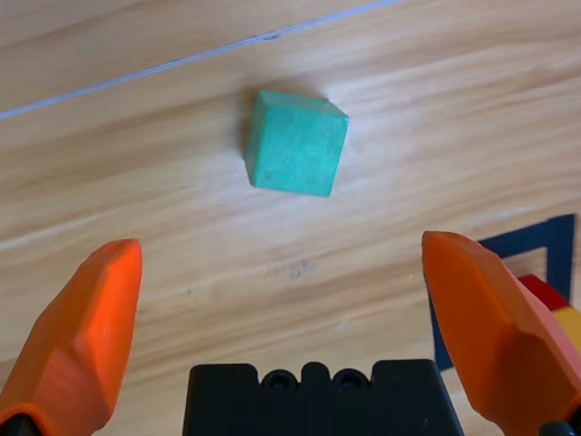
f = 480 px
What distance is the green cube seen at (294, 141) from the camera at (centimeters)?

22.2 centimeters

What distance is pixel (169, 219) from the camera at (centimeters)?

27.0 centimeters

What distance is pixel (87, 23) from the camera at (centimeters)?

22.2 centimeters

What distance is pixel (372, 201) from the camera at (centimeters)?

28.8 centimeters

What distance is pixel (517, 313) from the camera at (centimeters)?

10.1 centimeters

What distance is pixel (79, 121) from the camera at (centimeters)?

24.0 centimeters

